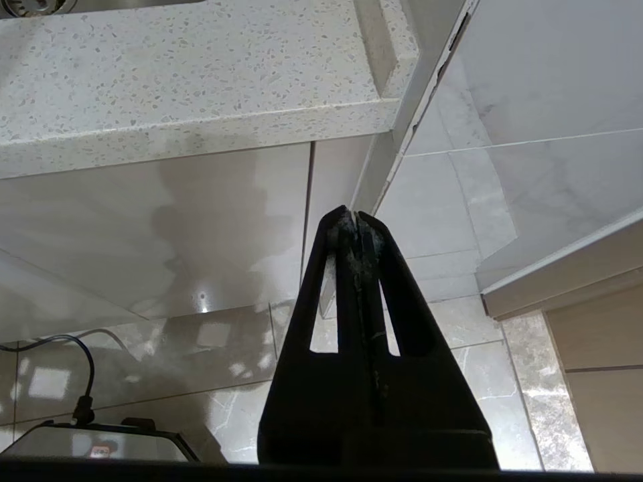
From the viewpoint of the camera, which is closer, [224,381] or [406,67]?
[406,67]

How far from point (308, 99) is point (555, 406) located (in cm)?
111.5

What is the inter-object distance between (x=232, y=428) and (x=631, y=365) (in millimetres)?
870

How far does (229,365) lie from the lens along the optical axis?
0.99m

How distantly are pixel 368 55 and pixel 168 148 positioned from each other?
0.479ft

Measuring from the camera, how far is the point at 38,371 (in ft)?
3.14

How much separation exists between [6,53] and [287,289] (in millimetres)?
664

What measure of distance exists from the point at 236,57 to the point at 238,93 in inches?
1.14

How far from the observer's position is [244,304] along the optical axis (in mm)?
970

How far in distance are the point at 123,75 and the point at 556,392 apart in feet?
3.89

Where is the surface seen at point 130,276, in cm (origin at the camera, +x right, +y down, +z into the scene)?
(-28.2, 5.3, 62.7)

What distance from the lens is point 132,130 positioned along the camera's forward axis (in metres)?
0.27

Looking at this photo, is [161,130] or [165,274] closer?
[161,130]

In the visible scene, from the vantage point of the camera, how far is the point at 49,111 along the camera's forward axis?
0.27m

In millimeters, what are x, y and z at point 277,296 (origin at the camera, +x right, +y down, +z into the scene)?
(-96, 120, 940)

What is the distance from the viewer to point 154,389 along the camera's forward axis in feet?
3.16

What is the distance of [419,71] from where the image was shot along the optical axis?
0.818 ft

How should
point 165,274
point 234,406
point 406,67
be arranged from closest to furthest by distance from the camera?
point 406,67 < point 165,274 < point 234,406

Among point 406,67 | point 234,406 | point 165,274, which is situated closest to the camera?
point 406,67

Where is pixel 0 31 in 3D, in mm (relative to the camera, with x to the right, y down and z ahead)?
(-216, -141, 283)

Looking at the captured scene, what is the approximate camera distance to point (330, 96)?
10.89 inches

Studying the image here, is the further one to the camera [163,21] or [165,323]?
[165,323]

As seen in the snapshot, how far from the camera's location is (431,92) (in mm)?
250
